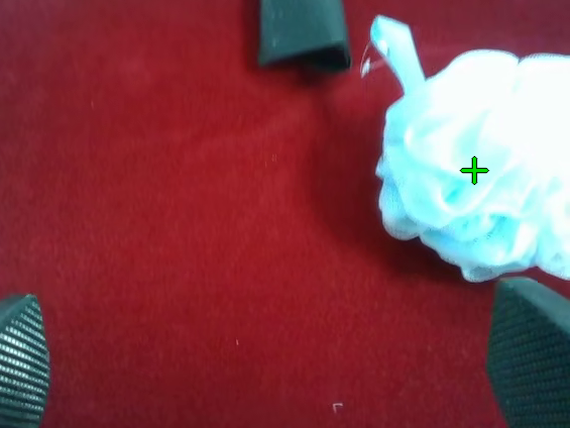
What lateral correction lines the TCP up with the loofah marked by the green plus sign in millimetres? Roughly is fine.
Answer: 114 mm right
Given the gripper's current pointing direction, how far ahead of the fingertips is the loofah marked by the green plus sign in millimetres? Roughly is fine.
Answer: 195 mm
